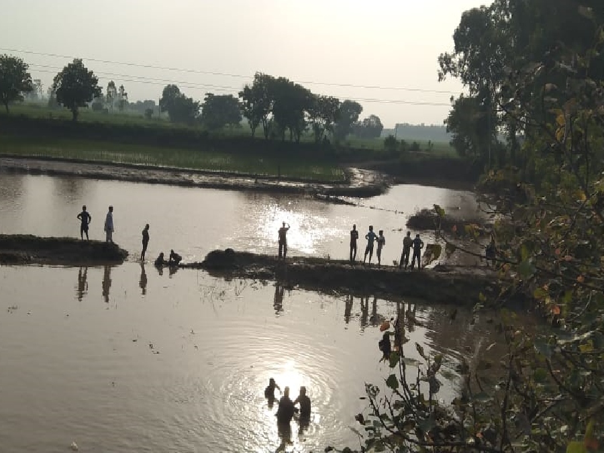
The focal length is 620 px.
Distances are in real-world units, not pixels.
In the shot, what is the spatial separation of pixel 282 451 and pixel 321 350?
4.91 metres

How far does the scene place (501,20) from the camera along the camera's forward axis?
4753 cm

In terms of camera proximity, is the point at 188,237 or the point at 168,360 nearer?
the point at 168,360

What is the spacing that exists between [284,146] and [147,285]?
50921 millimetres

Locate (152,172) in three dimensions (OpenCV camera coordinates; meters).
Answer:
(-10.87, -3.89, 44.60)

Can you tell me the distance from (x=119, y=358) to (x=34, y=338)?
6.45 ft

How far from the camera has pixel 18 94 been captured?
7045 centimetres

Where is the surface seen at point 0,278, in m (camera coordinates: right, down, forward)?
(-8.34, 1.45, 16.81)

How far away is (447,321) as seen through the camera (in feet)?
56.6

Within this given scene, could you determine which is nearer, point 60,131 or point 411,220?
point 411,220

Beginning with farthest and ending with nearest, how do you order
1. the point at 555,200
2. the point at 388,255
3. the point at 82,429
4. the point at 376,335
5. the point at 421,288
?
the point at 388,255 > the point at 421,288 > the point at 376,335 > the point at 82,429 > the point at 555,200

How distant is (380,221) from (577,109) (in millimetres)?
30232

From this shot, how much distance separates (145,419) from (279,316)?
6414 mm

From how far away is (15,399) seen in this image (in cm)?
999

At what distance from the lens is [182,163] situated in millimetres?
50078

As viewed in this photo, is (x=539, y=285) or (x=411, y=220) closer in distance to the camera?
(x=539, y=285)

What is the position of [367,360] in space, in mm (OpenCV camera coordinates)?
(1418, 2921, 13652)

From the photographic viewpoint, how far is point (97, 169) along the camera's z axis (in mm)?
43805

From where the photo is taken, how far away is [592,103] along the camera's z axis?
5.81m

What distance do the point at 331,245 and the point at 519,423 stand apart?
22.9 metres

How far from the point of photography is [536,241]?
4.05m

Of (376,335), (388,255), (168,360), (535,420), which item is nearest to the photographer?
(535,420)

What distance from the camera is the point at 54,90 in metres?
67.2
